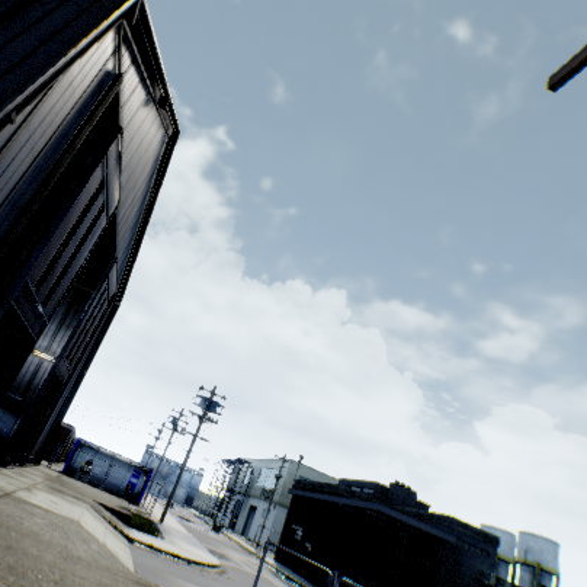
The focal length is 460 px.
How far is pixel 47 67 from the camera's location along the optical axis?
7.39 meters

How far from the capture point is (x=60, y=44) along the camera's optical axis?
7.99m

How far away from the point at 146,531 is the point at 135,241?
614 inches

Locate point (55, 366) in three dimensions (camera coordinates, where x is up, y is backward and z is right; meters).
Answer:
(-3.25, -19.82, -10.75)

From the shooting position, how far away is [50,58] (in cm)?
770

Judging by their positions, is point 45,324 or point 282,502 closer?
point 45,324

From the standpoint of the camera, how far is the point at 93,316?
76.7 feet

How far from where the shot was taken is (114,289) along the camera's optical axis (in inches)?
1024

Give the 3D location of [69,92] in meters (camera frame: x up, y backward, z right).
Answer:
(4.36, -9.33, -4.86)

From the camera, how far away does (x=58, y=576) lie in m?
7.49

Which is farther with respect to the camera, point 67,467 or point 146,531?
point 67,467

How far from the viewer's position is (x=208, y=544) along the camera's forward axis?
33.2m

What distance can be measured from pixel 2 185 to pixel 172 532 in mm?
25821

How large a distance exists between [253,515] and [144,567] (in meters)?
50.2

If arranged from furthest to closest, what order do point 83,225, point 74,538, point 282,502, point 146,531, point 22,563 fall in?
1. point 282,502
2. point 146,531
3. point 83,225
4. point 74,538
5. point 22,563

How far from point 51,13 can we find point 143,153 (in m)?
10.3

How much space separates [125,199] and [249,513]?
182 feet

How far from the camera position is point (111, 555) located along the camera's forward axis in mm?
12427

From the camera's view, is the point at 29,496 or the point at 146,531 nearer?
the point at 29,496

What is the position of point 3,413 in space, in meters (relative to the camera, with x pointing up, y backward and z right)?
(-6.57, -24.08, -16.09)

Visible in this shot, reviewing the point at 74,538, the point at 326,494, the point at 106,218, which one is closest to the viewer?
the point at 74,538

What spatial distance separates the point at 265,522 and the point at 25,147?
5112 cm

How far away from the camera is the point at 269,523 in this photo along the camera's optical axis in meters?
54.4
